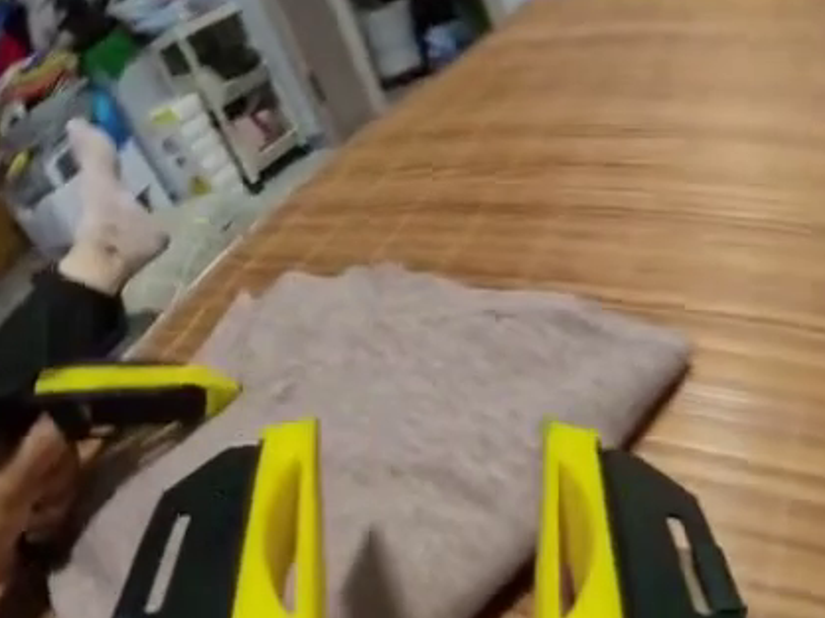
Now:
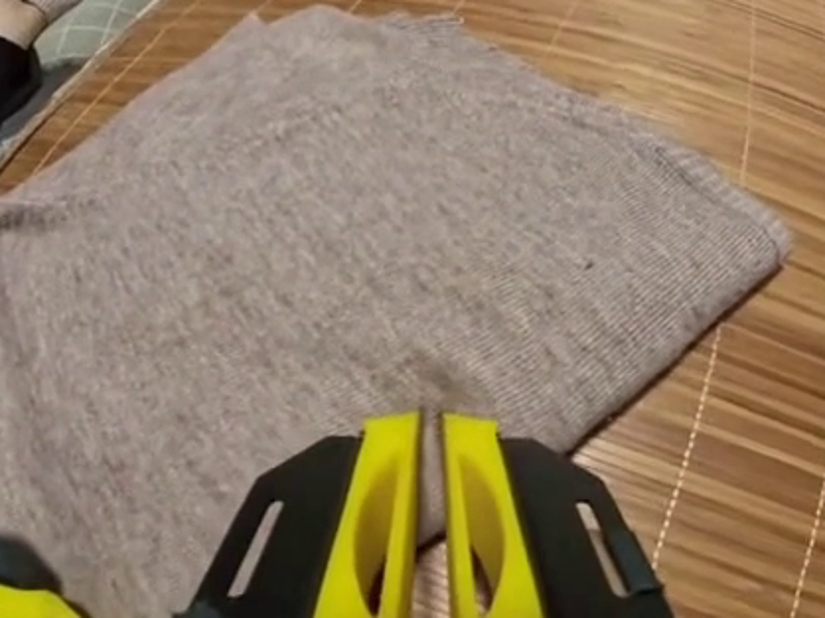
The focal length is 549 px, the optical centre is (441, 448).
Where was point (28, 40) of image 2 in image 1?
[115, 288]
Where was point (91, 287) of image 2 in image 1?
[114, 554]
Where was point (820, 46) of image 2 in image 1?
[789, 241]
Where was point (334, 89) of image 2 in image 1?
[308, 385]
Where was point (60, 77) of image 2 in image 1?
[141, 325]
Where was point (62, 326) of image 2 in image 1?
[92, 583]
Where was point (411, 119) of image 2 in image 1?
[360, 416]
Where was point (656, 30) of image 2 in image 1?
[611, 273]
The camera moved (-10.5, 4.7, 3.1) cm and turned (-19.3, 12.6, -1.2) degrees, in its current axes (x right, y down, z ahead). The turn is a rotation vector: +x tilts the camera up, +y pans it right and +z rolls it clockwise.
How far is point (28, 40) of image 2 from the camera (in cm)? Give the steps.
In image 1: (115, 288)
Lens distortion: too large to triangulate
Depth by eye ~ 45.7 cm
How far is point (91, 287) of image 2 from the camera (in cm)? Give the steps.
In image 1: (114, 554)
Lens distortion: too large to triangulate
Depth by eye ~ 24.9 cm
